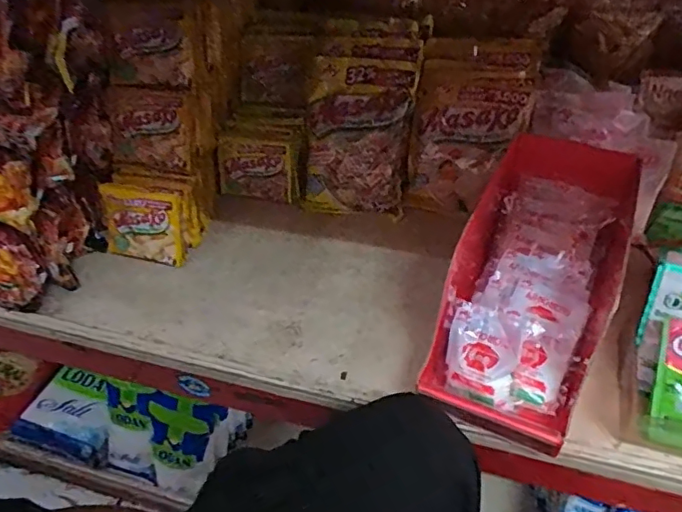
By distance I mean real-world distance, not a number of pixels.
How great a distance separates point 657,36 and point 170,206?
545 millimetres

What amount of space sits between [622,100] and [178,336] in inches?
19.09

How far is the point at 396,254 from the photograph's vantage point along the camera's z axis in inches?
22.63

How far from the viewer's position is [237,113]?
61.7 centimetres

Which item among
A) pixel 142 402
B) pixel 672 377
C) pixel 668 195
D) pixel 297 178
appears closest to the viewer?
pixel 672 377

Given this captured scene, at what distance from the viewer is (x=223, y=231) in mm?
627

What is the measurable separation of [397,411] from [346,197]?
0.278 meters

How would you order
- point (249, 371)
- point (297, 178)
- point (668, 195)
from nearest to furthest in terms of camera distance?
point (249, 371) < point (668, 195) < point (297, 178)

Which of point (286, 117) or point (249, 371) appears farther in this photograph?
point (286, 117)

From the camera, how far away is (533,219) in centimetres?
52.1

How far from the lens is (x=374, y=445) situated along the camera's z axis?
1.297 ft

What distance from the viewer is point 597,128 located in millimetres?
527

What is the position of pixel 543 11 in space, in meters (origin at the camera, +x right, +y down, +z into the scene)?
(0.223, -0.270, 0.612)

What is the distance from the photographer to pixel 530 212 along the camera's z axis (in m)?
0.525

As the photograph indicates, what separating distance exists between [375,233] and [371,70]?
0.175 metres

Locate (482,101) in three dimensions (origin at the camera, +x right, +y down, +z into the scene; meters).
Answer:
(0.149, -0.163, 0.585)

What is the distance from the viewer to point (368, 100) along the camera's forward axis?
1.971 ft

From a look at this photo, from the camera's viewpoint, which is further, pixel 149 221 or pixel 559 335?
pixel 149 221

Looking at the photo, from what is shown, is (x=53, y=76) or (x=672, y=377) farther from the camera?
(x=53, y=76)

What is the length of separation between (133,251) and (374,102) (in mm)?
304

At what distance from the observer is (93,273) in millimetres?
594

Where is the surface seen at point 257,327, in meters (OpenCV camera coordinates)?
(-0.078, 0.067, 0.521)

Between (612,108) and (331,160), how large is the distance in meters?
0.286
